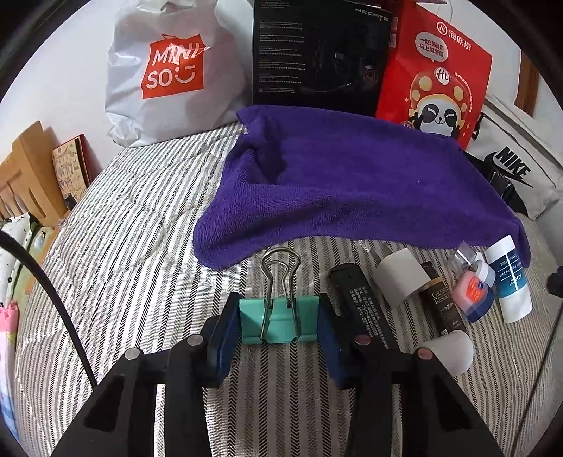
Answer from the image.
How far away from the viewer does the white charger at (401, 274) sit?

11.3 centimeters

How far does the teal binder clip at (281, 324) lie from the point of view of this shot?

10.7 centimeters

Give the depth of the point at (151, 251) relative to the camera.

14.8 centimeters

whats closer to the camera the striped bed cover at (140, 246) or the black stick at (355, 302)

the black stick

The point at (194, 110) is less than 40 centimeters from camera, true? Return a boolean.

true

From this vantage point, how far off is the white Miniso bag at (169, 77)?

18.0 centimeters

